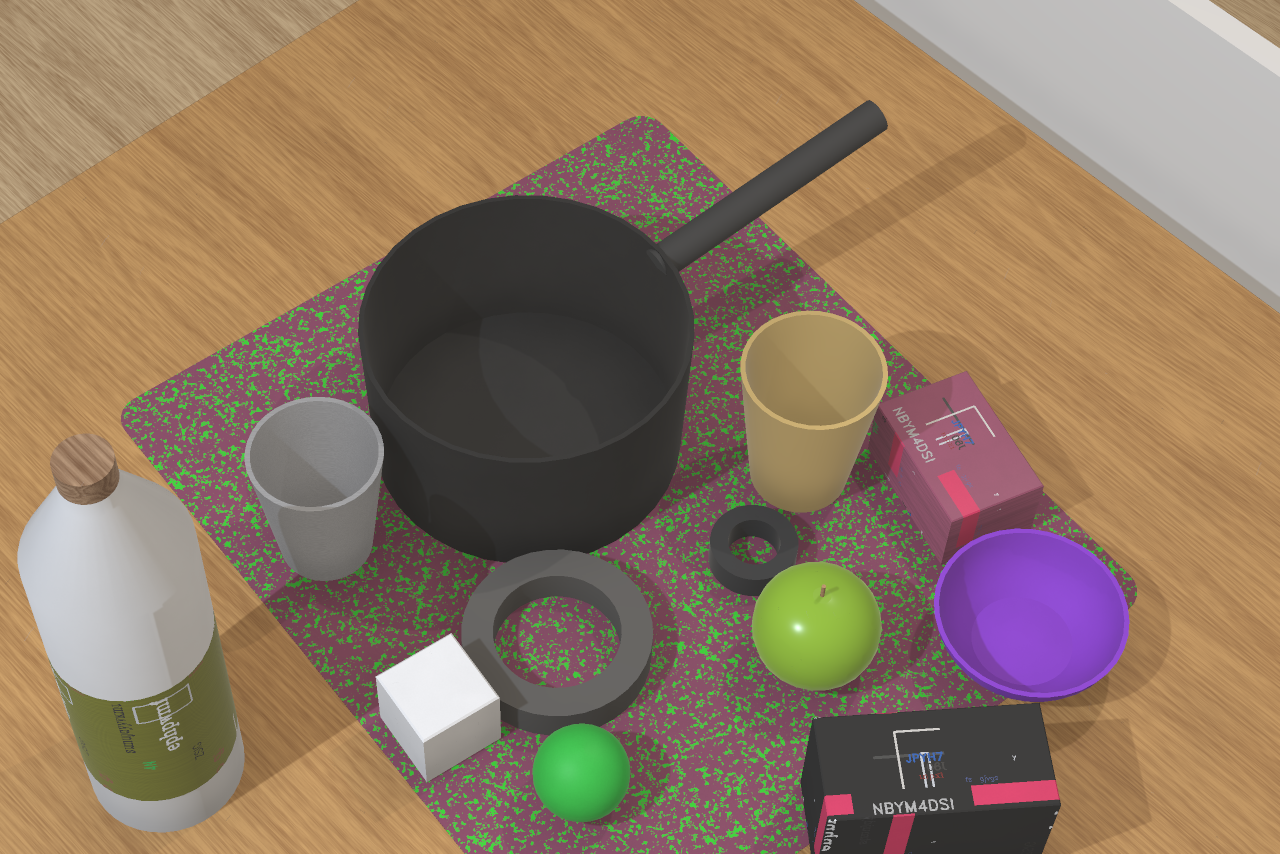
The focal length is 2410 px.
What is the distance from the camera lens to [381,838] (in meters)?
1.363

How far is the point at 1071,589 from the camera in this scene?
1.454m

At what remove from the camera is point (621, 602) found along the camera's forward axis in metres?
1.428

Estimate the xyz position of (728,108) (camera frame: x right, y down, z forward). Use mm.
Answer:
(62, -224, 1690)

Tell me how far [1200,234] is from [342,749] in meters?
0.707

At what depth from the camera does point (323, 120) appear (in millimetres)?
1671

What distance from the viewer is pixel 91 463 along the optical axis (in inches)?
44.48

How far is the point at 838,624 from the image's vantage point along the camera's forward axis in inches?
54.17

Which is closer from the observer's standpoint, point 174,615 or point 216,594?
point 174,615

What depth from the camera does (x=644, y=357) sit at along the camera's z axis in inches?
61.24

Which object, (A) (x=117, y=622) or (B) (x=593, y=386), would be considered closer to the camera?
(A) (x=117, y=622)

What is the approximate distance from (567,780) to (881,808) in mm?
174

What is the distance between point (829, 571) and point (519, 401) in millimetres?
253

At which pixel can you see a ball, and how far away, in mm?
(581, 772), 1332 mm

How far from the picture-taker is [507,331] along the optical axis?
5.137ft

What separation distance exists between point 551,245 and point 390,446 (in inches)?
7.03

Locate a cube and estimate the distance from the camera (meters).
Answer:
[439,707], 1.354 meters

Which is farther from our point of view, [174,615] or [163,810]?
[163,810]

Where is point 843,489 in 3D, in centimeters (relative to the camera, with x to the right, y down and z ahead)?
(12.8, 3.9, 150.8)
